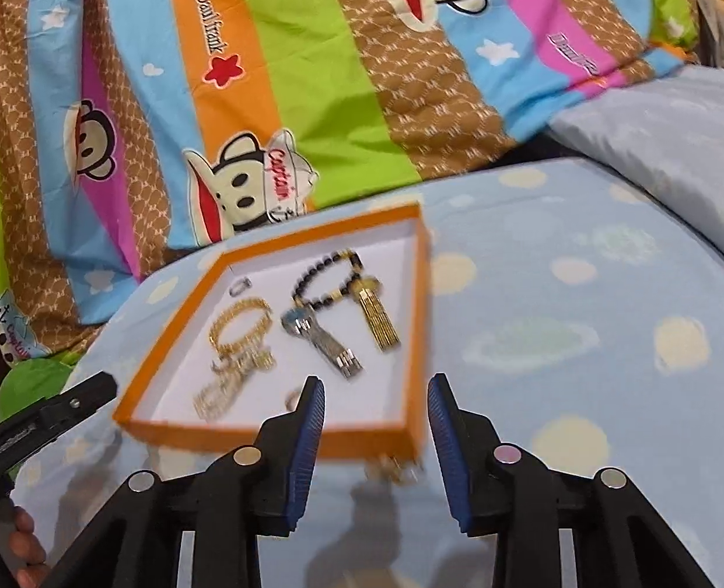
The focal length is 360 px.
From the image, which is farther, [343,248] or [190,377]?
[343,248]

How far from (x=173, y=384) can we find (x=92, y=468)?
0.357ft

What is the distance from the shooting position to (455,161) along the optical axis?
44.7cm

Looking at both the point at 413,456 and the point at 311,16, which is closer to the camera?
the point at 413,456

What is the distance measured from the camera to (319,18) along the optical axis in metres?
0.459

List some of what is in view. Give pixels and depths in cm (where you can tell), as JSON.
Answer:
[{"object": "gold bangle", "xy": [240, 324]}, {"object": "small silver ring", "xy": [240, 289]}, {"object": "orange-rimmed white tray", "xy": [164, 338], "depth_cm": 26.1}, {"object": "gold watch", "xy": [380, 315], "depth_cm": 23.2}, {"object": "black bead bracelet", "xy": [324, 280]}, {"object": "silver watch", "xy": [324, 341], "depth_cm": 22.7}]

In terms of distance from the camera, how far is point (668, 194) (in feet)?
0.660

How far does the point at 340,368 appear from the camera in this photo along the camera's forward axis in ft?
0.676

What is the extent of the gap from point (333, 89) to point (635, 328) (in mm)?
485

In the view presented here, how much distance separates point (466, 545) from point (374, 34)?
60.6 cm

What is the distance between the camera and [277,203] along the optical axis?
50.9cm

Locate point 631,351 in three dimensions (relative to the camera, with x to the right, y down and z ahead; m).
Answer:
(0.136, 0.029, 0.144)

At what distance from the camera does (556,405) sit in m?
0.143

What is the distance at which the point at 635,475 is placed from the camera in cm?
10.0

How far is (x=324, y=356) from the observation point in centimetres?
22.6

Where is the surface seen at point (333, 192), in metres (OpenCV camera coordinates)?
(-0.040, -0.141, 0.491)

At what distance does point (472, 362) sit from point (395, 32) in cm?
52.2

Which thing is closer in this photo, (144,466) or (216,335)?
(144,466)
